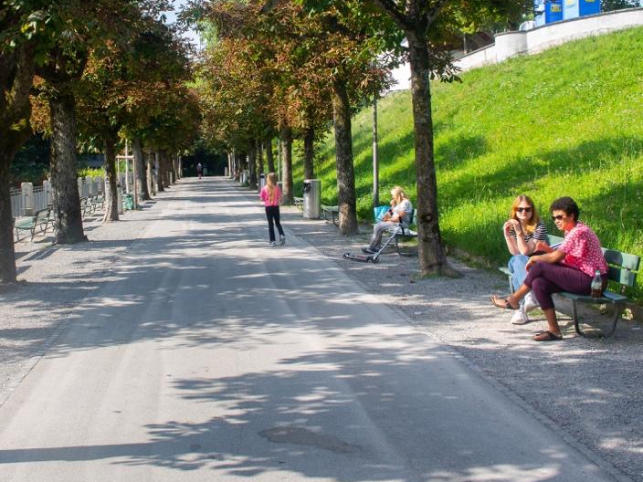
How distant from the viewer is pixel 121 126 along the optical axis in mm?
30246

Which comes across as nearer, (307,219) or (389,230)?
(389,230)

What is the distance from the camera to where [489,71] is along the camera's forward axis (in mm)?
38321

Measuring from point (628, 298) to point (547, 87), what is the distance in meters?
20.1

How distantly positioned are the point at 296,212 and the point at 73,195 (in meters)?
10.6

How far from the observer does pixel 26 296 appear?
12.9 meters

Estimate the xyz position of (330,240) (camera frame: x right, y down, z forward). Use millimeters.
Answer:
(175, -26, 20337)

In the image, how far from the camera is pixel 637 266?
361 inches

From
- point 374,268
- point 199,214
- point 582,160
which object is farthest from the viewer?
point 199,214

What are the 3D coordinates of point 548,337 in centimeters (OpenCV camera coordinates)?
(226, 95, 913)

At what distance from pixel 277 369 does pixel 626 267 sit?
379 centimetres

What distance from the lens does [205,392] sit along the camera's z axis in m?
7.14

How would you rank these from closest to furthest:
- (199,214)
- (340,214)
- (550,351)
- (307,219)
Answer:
(550,351) < (340,214) < (307,219) < (199,214)

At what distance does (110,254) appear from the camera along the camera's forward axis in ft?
62.2

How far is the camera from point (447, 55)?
1758 cm

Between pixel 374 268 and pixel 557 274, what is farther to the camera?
pixel 374 268

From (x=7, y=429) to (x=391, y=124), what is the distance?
3612cm

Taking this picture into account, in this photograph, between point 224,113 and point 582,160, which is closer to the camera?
point 582,160

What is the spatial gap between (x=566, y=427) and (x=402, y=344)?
2.85 metres

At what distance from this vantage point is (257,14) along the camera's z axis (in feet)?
59.7

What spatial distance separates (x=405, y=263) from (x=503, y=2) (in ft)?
15.6

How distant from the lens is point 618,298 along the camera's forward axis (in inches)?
355

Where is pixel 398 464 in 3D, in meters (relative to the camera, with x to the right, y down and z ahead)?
(0.46, 1.36, 5.51)
